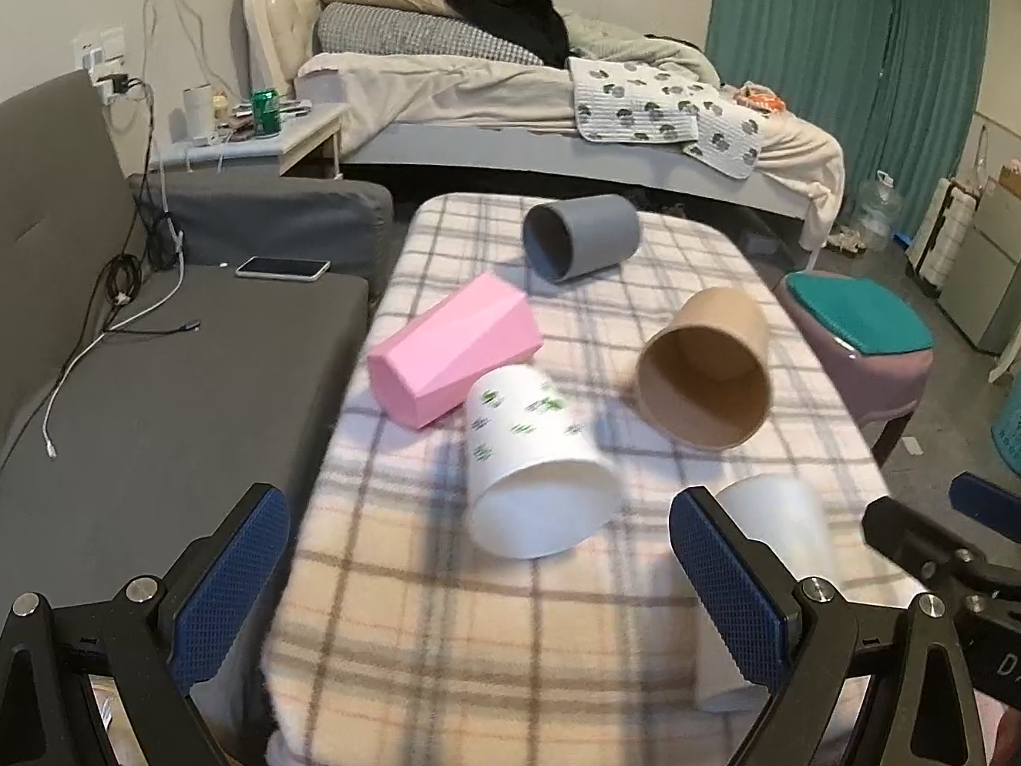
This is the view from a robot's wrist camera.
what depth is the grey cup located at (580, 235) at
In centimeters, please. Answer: It's 38.6 cm away.
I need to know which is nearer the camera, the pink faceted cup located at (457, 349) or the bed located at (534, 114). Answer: I'd say the pink faceted cup.
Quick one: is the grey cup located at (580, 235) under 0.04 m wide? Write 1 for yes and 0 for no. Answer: 0
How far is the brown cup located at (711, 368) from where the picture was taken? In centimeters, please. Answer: It's about 32.5 cm away.
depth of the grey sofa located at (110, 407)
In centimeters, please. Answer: Roughly 51.2 cm.
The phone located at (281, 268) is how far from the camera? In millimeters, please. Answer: Roughly 786 mm from the viewpoint.
